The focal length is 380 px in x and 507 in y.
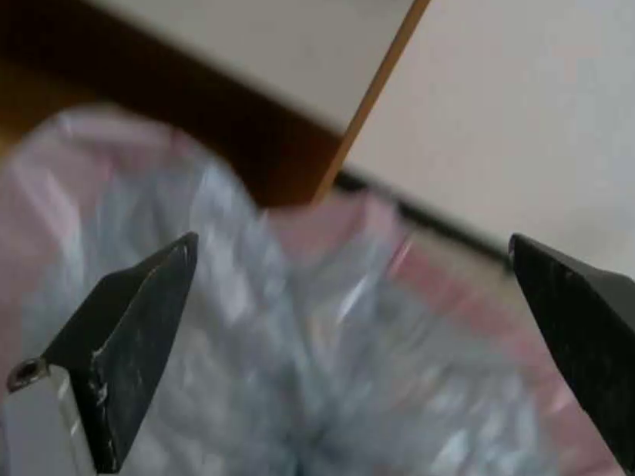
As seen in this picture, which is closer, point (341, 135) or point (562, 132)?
point (341, 135)

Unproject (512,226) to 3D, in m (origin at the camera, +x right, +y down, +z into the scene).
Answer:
(0.532, -0.023, 1.024)

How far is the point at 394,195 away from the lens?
2.953ft

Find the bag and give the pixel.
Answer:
(256, 344)

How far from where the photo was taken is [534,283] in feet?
0.356

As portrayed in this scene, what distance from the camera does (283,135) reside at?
0.588 meters

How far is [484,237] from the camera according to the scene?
1.039m

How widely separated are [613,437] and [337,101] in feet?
1.042

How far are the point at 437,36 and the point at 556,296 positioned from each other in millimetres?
683

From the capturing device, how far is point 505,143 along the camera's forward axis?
2.823 ft

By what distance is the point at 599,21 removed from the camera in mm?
720

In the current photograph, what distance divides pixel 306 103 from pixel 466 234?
78.4 centimetres

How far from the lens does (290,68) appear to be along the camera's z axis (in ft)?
1.114

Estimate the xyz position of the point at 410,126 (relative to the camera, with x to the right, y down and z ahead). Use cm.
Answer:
(19.7, -17.8, 80.0)

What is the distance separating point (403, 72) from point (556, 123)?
1.313 feet

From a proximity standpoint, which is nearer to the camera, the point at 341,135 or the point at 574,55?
the point at 341,135

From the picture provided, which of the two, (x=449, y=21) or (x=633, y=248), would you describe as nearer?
(x=449, y=21)

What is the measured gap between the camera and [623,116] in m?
0.862
